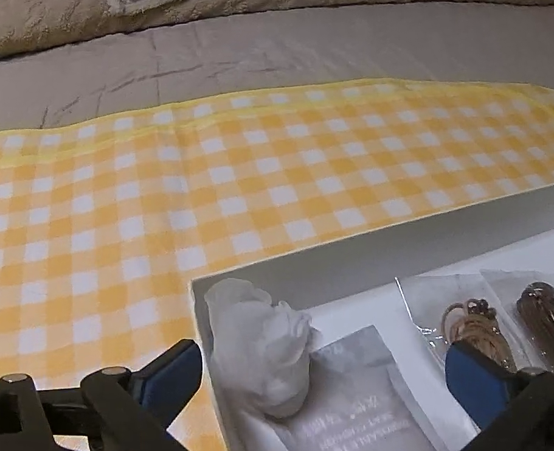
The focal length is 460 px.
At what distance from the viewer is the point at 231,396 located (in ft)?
0.639

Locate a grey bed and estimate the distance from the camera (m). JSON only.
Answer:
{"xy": [325, 53], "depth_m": 0.550}

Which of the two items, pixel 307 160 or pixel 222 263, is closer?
pixel 222 263

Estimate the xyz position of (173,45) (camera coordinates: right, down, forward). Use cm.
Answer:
(-14.5, -24.5, 57.8)

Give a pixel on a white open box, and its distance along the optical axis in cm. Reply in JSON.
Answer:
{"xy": [386, 251], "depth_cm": 26.6}

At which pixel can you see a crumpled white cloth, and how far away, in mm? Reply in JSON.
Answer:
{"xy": [264, 339], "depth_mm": 193}

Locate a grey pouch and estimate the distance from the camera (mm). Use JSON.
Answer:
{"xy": [362, 400], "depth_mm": 208}

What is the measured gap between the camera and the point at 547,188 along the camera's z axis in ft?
0.946

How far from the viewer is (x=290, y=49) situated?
0.559 m

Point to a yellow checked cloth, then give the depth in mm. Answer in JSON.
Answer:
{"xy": [82, 212], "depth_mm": 337}

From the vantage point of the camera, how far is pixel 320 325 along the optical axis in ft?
0.859

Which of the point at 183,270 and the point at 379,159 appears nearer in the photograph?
the point at 183,270

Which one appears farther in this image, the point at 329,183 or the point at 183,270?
the point at 329,183

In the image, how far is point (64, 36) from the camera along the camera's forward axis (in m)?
0.591

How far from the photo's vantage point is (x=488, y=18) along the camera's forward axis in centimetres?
72.1

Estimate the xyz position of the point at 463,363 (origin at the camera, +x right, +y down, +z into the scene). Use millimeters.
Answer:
(55, 41, 123)

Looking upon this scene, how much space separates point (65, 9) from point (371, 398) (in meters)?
0.660

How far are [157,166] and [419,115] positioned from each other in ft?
0.855

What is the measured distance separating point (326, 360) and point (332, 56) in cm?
42.7

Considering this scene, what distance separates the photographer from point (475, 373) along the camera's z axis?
11.5 centimetres

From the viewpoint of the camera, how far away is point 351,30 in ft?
2.031

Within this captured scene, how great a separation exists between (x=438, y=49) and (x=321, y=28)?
17.3 centimetres
